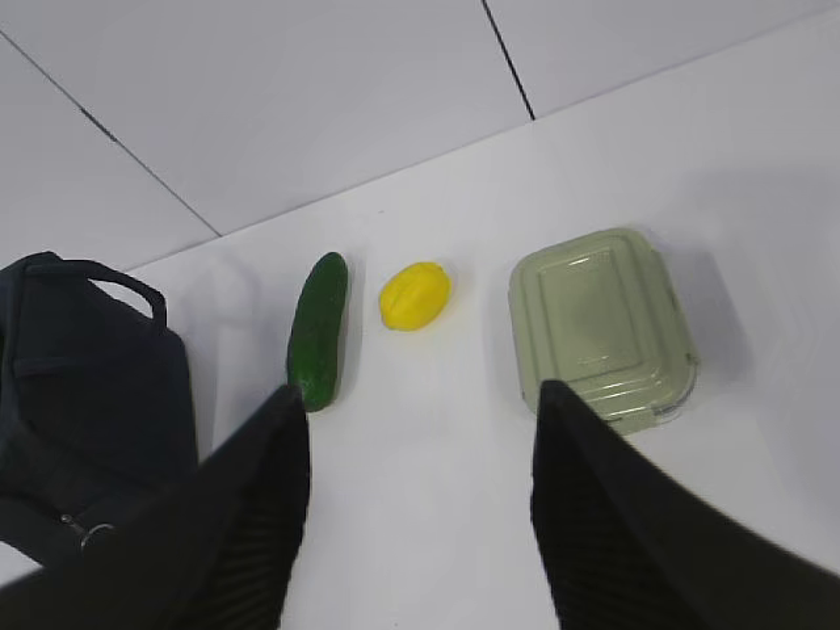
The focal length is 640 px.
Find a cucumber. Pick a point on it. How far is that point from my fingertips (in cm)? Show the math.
Where the fingertips would meet: pixel (416, 426), depth: about 12.1 cm
Cucumber: pixel (318, 330), depth: about 54.8 cm
Ahead = object depth - fingertip depth = 54.8 - 12.1 = 42.7 cm
Right of the fingertips: about -8.8 cm
Down from the fingertips: about 0.8 cm
Straight-line distance = sqrt(ahead^2 + right^2 + down^2) = sqrt(42.7^2 + (-8.8)^2 + 0.8^2) = 43.6 cm
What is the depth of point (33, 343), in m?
0.478
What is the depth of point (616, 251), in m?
0.422
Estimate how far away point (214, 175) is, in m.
0.706
